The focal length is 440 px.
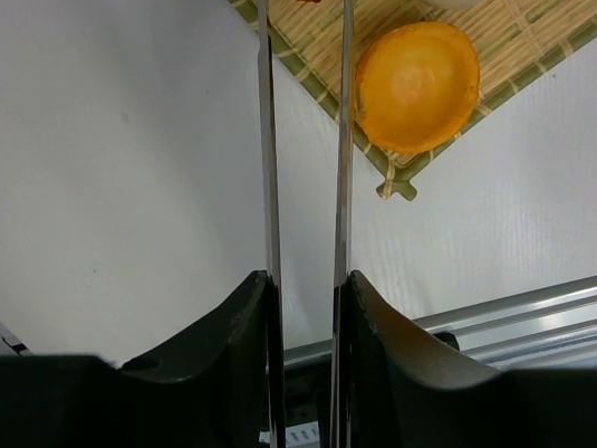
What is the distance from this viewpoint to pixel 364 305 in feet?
0.350

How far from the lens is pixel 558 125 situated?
26.2 centimetres

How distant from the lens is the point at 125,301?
0.332 metres

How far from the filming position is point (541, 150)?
0.271 m

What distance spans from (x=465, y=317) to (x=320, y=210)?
16.6cm

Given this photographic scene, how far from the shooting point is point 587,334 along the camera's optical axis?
0.375m

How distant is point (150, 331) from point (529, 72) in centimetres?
32.0

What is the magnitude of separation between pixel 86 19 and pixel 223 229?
14.4cm

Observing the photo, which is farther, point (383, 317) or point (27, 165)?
point (27, 165)

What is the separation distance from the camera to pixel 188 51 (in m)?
0.230

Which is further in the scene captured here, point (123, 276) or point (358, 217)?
point (123, 276)

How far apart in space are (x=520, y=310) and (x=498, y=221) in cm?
10.0

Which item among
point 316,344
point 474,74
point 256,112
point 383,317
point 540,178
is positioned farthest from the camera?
point 316,344

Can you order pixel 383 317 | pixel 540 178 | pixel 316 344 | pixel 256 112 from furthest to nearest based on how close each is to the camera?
pixel 316 344, pixel 540 178, pixel 256 112, pixel 383 317

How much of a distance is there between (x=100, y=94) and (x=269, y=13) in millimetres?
104

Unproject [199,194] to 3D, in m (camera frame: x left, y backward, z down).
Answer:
(0.064, -0.280, -0.019)

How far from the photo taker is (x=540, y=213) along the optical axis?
299mm

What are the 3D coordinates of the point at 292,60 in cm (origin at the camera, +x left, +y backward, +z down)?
(0.3, -22.7, -8.5)

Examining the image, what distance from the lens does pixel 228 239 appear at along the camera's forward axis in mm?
302

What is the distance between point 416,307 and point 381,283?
0.043m

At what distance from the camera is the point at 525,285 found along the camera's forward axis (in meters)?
0.339

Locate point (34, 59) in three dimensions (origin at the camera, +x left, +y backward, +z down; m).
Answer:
(0.140, -0.229, -0.087)

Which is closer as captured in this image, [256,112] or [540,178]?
[256,112]
